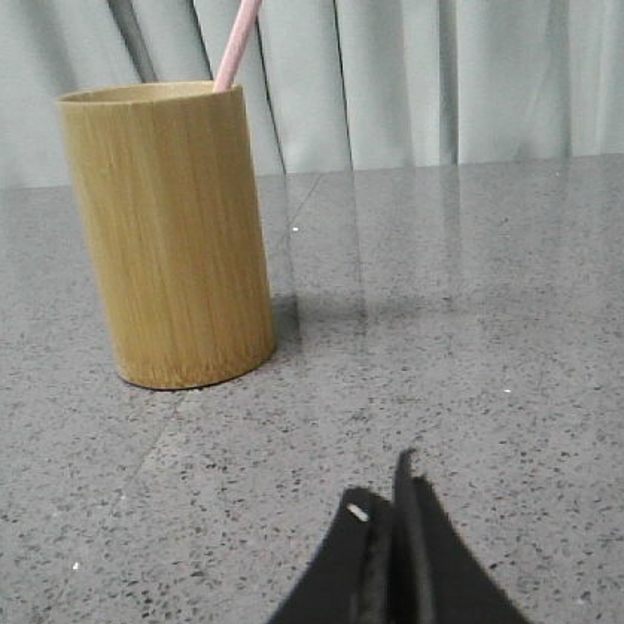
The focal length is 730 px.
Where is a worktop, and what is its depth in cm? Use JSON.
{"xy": [620, 344], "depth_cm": 35.6}
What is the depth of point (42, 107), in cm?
75.1
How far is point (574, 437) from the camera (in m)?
0.287
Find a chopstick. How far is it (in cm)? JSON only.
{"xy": [239, 42], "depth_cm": 31.3}
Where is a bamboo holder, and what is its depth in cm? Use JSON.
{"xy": [172, 236], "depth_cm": 31.6}
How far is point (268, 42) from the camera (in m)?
0.712
